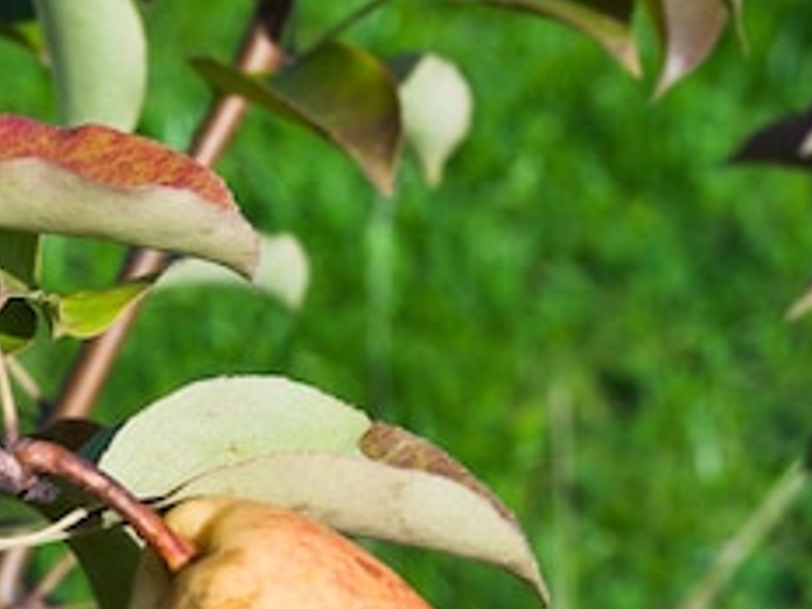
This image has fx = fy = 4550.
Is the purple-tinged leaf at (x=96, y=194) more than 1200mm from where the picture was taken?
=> nope
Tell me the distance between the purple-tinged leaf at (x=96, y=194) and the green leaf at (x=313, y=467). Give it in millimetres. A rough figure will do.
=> 67
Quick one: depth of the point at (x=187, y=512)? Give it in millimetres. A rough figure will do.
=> 764
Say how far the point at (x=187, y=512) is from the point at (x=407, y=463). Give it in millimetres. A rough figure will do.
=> 38
